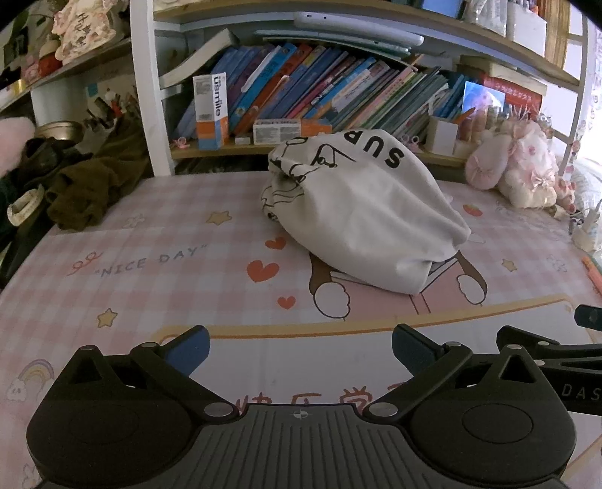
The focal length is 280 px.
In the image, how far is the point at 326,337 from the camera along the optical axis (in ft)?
0.756

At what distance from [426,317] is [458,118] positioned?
0.458 meters

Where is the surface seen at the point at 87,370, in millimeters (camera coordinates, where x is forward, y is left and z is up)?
(67, 70, -36)

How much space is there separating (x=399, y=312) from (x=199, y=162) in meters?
0.495

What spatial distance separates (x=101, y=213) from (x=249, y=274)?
11.67 inches

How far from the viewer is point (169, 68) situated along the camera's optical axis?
0.432m

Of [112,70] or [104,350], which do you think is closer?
[104,350]

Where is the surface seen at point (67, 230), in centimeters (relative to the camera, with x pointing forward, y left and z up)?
(35.6, 40.1, 5.2)

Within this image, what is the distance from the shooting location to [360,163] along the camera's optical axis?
0.326 metres

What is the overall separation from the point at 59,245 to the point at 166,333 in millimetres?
297

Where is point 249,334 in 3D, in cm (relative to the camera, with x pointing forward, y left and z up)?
(23.1, 4.4, -6.3)

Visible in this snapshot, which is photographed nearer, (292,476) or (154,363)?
(292,476)

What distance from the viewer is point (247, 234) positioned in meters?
0.340

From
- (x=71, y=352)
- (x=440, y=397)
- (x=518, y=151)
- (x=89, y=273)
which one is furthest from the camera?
(x=518, y=151)

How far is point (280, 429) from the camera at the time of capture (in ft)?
0.176

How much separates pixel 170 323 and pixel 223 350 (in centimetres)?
6.1

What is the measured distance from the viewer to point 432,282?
28.0 centimetres

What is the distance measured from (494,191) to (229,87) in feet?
1.867

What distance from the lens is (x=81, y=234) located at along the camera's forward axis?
346 mm

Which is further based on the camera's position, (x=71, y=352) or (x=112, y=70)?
(x=112, y=70)

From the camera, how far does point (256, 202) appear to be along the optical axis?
397mm

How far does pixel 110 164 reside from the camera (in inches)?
14.82

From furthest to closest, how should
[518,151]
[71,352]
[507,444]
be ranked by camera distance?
1. [518,151]
2. [71,352]
3. [507,444]
